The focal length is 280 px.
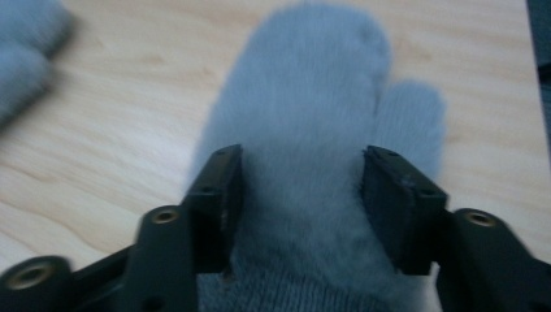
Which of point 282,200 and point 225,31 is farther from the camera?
point 225,31

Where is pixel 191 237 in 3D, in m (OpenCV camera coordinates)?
(-0.018, 0.017, 0.060)

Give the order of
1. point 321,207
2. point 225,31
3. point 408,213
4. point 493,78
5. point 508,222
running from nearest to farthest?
point 408,213
point 321,207
point 508,222
point 493,78
point 225,31

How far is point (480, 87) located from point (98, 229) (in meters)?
0.227

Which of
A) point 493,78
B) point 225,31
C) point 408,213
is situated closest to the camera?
point 408,213

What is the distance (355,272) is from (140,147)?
12.6 centimetres

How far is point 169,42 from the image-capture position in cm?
20.4

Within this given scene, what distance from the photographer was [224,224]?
7.1 centimetres

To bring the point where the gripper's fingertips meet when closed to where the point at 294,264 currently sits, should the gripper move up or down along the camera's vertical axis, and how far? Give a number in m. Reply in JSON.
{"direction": "down", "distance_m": 0.028}

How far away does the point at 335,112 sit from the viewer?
0.366ft

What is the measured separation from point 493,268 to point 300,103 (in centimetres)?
8.2

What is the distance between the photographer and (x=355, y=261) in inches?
3.44

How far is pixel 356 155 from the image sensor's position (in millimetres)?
102

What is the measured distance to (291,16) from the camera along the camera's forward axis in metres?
0.152

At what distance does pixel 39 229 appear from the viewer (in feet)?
0.430

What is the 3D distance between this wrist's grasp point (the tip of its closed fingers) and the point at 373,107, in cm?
4.2

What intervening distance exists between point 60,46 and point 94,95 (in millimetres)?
65

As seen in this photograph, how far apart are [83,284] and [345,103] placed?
0.100m

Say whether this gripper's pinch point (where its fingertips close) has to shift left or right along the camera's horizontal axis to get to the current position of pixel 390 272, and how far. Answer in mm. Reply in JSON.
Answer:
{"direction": "right", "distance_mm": 27}

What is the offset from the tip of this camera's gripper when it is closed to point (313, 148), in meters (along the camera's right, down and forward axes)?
(0.005, -0.009, -0.011)

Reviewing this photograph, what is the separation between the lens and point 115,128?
163 millimetres

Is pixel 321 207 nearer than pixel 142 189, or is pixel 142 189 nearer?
pixel 321 207

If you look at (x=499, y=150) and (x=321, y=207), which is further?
(x=499, y=150)

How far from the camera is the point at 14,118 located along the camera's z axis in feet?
0.550

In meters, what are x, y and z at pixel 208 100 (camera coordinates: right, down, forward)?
(-0.041, -0.034, 0.172)

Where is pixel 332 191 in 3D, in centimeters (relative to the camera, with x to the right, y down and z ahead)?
(2.0, 1.2, 9.7)

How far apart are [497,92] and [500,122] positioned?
0.079ft
